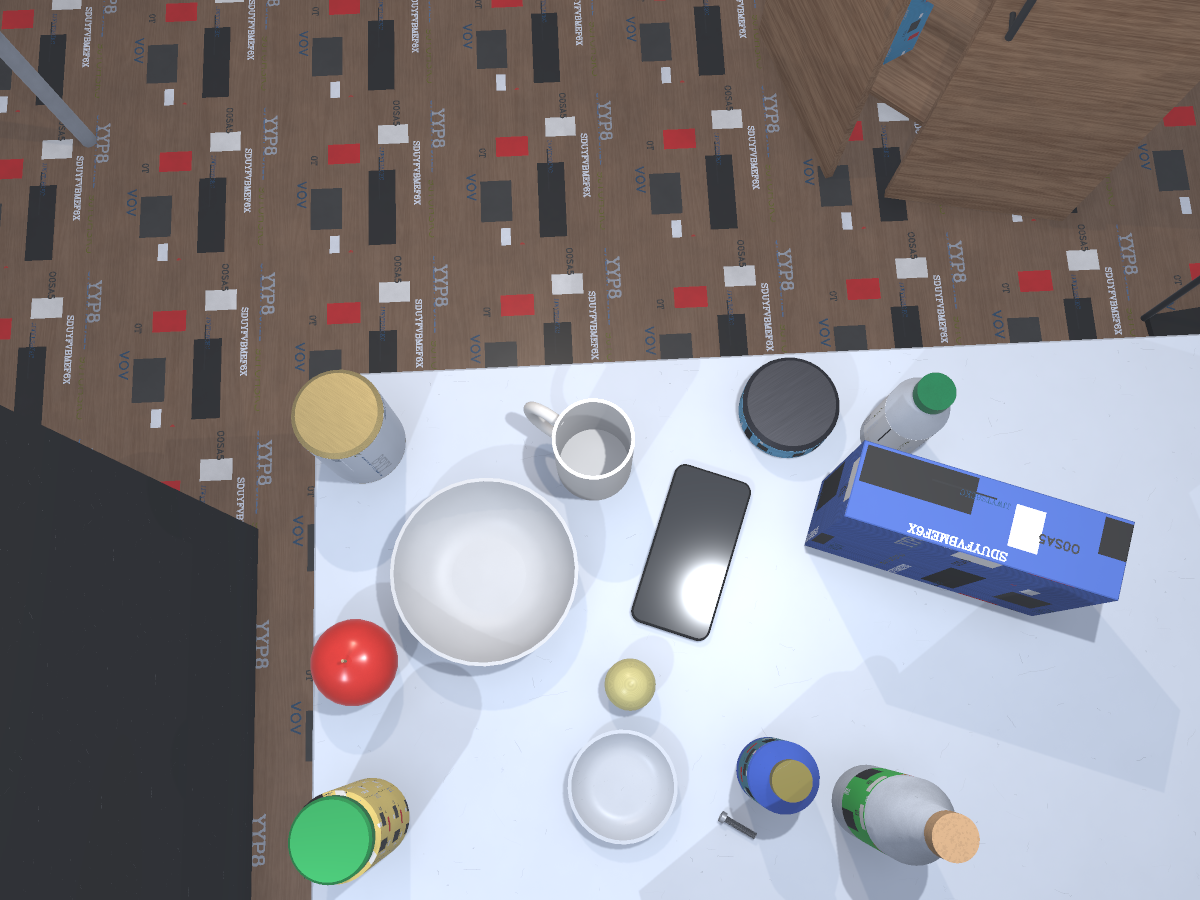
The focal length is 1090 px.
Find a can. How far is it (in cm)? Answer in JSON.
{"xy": [348, 426], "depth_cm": 86.5}
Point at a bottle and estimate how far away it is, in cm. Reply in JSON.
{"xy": [778, 775], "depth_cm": 80.1}
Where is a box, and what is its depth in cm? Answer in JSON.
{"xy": [969, 533], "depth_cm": 79.3}
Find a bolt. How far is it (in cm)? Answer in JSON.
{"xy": [736, 825], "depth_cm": 89.8}
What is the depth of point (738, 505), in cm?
95.4
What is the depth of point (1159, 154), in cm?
202.4
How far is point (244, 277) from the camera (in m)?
1.97
